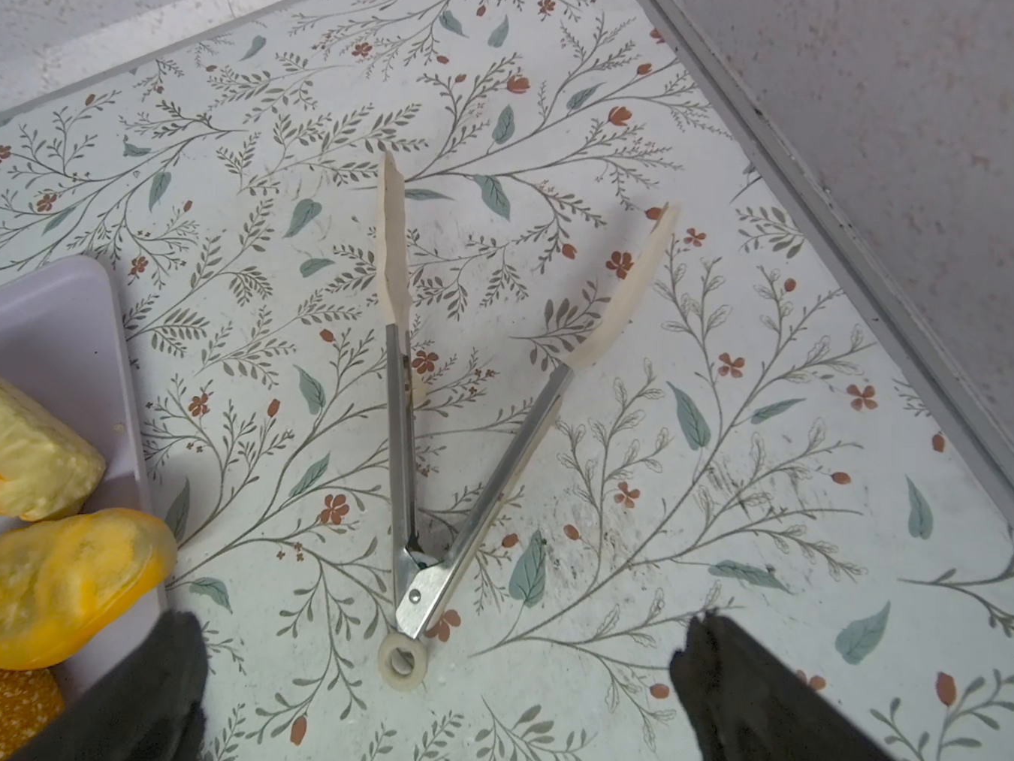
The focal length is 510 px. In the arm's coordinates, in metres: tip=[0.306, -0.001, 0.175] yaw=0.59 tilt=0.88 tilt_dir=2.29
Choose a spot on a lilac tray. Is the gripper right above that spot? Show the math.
Lilac tray: pixel (70, 365)
Going straight down, the gripper lands at: (504, 610)
Offset right in the picture: about -0.265 m
Offset up in the picture: about 0.132 m
Picture right, in the arm's axes = (cos(yaw), sin(yaw)) = (cos(0.59), sin(0.59)) = (0.831, 0.556)
Picture up, in the arm's axes = (-sin(yaw), cos(yaw)) = (-0.556, 0.831)
Move = offset right * picture right + offset up * picture up = -0.265 * (0.831, 0.556) + 0.132 * (-0.556, 0.831) = (-0.294, -0.038) m
New position = tip + move = (0.306, -0.001) + (-0.294, -0.038) = (0.012, -0.039) m
Length of the move = sqrt((-0.294)^2 + (-0.038)^2) = 0.296 m
Lined up (within 0.02 m)? 0.296 >= 0.02, so no
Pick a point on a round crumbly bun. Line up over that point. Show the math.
Round crumbly bun: pixel (1, 706)
Going straight down, the gripper lands at: (504, 610)
Offset right in the picture: about -0.225 m
Offset up in the picture: about -0.034 m
Picture right, in the arm's axes = (cos(yaw), sin(yaw)) = (cos(0.59), sin(0.59)) = (0.831, 0.556)
Picture up, in the arm's axes = (-sin(yaw), cos(yaw)) = (-0.556, 0.831)
Move = offset right * picture right + offset up * picture up = -0.225 * (0.831, 0.556) + (-0.034) * (-0.556, 0.831) = (-0.168, -0.153) m
New position = tip + move = (0.306, -0.001) + (-0.168, -0.153) = (0.138, -0.154) m
Length of the move = sqrt((-0.168)^2 + (-0.153)^2) = 0.227 m
Lined up to begin with (within 0.02 m)? 0.227 >= 0.02, so no
